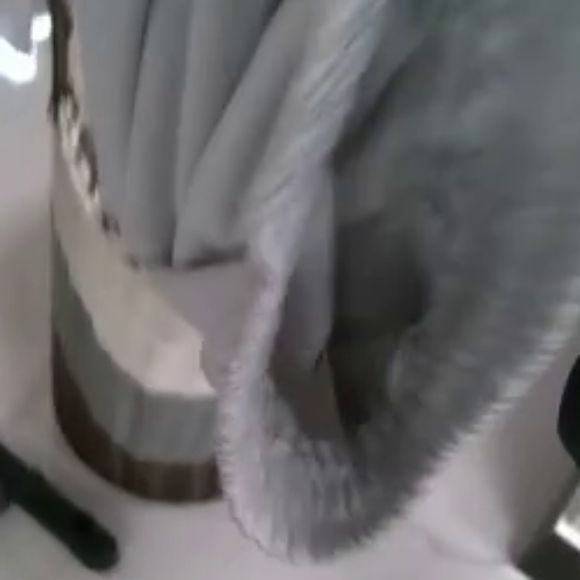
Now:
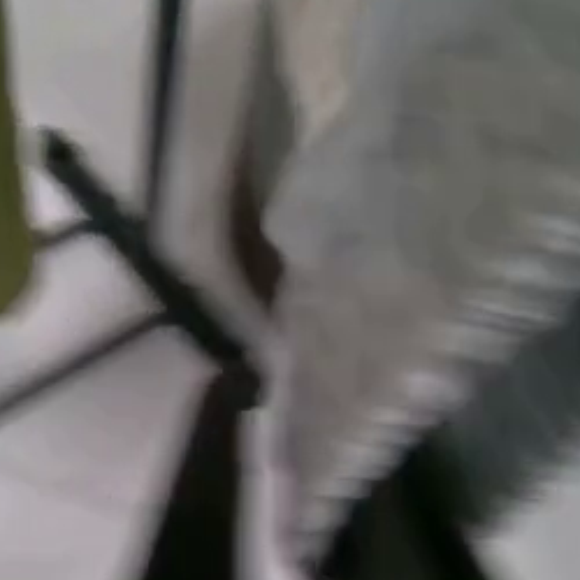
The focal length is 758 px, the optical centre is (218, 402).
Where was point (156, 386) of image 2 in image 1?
[11, 569]
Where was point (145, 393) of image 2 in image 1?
[1, 578]
